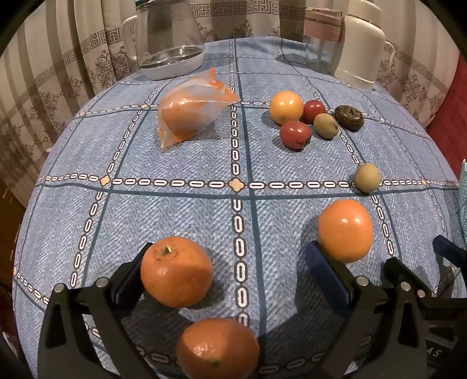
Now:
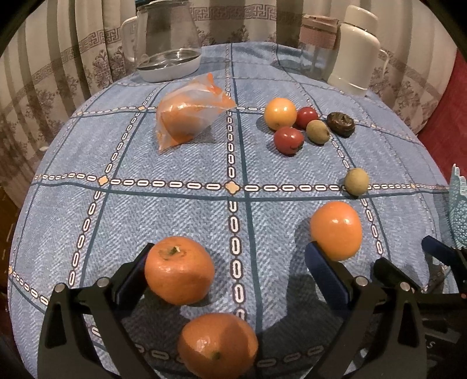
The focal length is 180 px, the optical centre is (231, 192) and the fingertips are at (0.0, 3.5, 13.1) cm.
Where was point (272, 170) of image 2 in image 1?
[278, 166]
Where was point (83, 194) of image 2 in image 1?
[85, 195]
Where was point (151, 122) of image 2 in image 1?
[153, 120]
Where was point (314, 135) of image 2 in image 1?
[321, 129]
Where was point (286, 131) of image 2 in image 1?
[292, 125]
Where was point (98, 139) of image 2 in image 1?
[100, 139]
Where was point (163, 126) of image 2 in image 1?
[164, 124]
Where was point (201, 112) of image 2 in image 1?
[202, 108]
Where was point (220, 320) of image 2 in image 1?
[219, 327]
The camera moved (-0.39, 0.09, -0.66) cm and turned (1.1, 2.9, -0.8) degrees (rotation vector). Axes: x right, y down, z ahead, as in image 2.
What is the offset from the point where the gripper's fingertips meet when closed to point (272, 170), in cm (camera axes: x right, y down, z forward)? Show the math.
Match in image 1: (278, 166)
Lens distortion: small
With the camera's turn undone = (278, 166) rotated by (-1.1, -2.9, 0.8) degrees = (269, 170)
Disparity in x = 269 - 272 = -3 px, too small to triangulate
Depth ~ 15.8 cm
Right of the camera = (x - centre x) * depth / focal length = (272 - 231) * 15.8 / 180 = 3.6 cm
Down from the camera = (y - centre y) * depth / focal length = (170 - 192) * 15.8 / 180 = -1.9 cm
Offset = (right, down, depth) - fingertips = (3.6, -1.9, 15.8) - (0.0, 3.5, 13.1) = (3.6, -5.4, 2.7) cm
Between the fingers? no
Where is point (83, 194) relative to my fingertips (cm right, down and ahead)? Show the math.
Match in image 1: (85, 195)
Lens distortion: significant, but it mostly cancels in the depth
With the camera's turn undone = (85, 195) rotated by (-1.1, -2.9, 0.8) degrees = (69, 196)
Disparity in x = 69 - 83 = -14 px
Pixels from centre = 69 - 231 = -162 px
Depth = (focal length * move right - pixels from centre * move ahead) / disparity = (180 * (-0.39) - (-162) * (-0.66)) / (-14) = (-70.2 - 106.92) / (-14) = -177.12 / (-14) = 12.7 cm
Right of the camera ~ -14.0 cm
Down from the camera ~ 0.2 cm
Offset = (right, down, depth) - fingertips = (-14.0, 0.2, 12.7) - (0.0, 3.5, 13.1) = (-14.0, -3.3, -0.4) cm
Between the fingers? no
